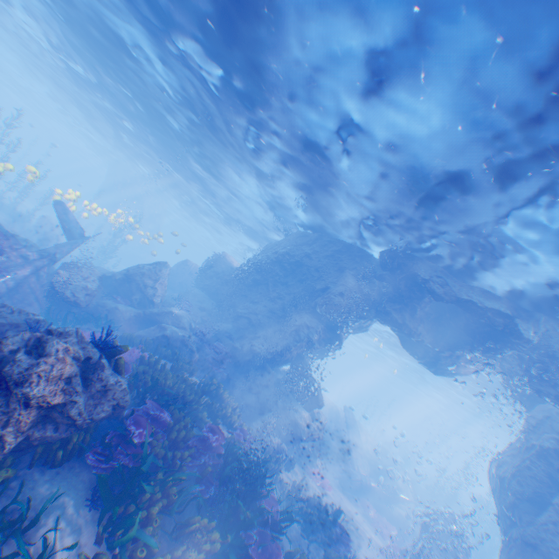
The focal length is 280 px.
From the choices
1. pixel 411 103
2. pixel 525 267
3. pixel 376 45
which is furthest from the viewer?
pixel 525 267

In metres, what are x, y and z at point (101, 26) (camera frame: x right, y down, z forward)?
(-8.81, -12.54, 13.86)

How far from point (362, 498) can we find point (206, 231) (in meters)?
42.0

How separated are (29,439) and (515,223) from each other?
13.1 meters

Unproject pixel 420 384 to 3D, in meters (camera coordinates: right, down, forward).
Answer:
(23.56, 17.58, 46.69)

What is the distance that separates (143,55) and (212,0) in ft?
23.7

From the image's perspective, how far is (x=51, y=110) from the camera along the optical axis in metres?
42.3

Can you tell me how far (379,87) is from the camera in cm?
774

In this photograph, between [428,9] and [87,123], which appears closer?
[428,9]

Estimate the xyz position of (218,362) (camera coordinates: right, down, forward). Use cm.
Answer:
(-345, 470, 1590)

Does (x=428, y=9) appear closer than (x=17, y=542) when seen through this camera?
No

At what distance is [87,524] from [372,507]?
862 inches

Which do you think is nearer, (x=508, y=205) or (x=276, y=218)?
(x=508, y=205)

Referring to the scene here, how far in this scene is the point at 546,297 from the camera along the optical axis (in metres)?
10.7

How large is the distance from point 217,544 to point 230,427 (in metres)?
6.28

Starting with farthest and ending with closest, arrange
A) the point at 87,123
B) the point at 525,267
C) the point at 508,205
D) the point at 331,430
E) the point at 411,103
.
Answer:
the point at 87,123 > the point at 331,430 > the point at 525,267 > the point at 508,205 > the point at 411,103

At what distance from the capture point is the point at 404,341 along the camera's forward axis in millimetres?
17391

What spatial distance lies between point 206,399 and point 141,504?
6.07m

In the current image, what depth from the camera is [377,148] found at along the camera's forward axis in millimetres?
9578

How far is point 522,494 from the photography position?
38.4 feet

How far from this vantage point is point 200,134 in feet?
56.7

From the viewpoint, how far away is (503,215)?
8.75m

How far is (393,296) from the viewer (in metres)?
15.5
